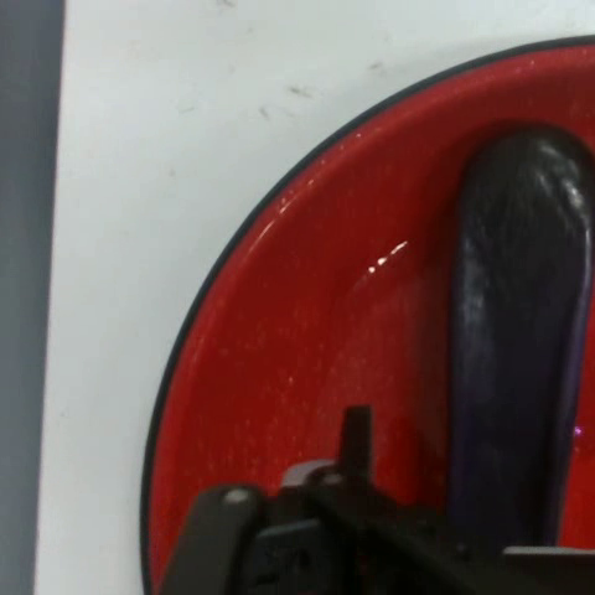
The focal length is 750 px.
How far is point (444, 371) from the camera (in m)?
0.227
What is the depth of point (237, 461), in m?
0.223
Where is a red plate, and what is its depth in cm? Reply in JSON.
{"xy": [284, 372], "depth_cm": 22.9}
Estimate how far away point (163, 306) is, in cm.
24.4
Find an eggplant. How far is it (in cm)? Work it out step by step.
Pixel: (521, 322)
Endpoints: (449, 333), (584, 344)
Span in pixels = √((584 - 449)² + (344 - 333)²) = 135 px
True span ≈ 3.4 cm
Depth = focal length × true span / span in pixels = 750 × 3.4 / 135 = 18.9 cm
